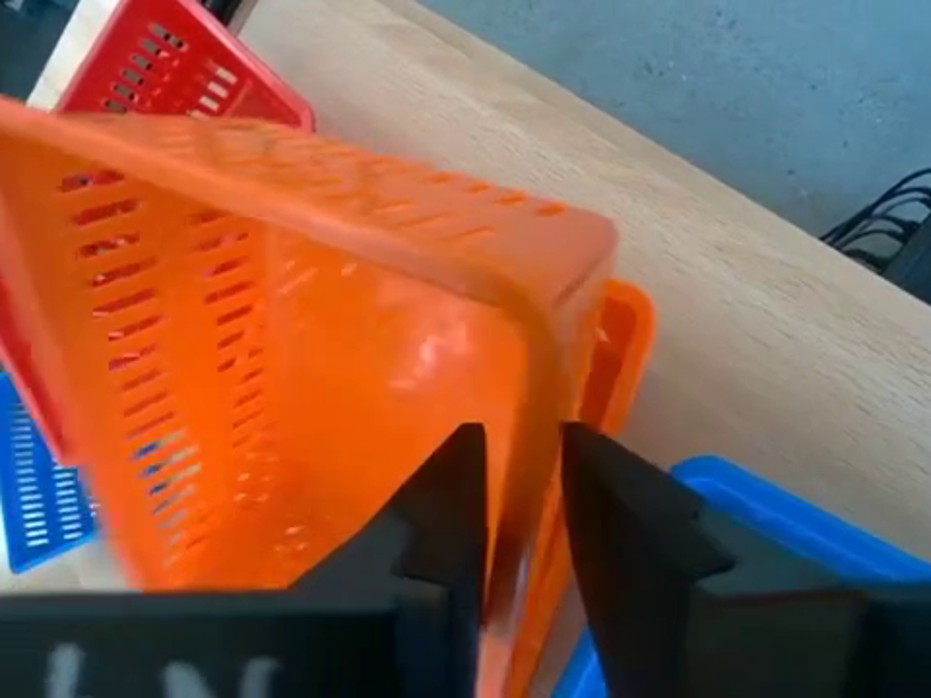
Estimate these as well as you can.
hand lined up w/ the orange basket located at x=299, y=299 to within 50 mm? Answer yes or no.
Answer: No.
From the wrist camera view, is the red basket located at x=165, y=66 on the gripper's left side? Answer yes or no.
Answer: Yes.
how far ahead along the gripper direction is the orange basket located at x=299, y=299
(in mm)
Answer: 89 mm along the approach axis.
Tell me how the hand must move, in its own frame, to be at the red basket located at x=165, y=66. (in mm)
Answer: The gripper should go 132 mm to the left, 75 mm up and 179 mm forward.
